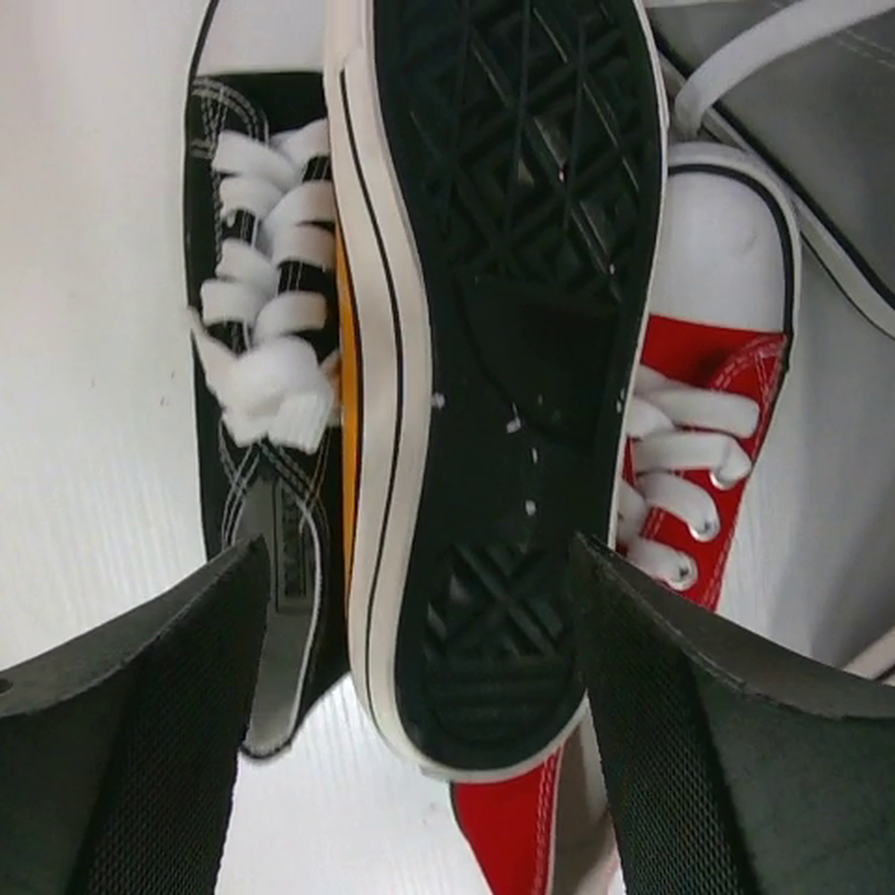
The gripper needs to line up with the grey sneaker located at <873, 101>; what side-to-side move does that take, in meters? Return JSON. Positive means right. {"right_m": 0.124}
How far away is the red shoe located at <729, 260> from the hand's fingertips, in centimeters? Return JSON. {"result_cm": 12.6}
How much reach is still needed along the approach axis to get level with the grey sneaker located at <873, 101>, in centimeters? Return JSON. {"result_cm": 11.6}
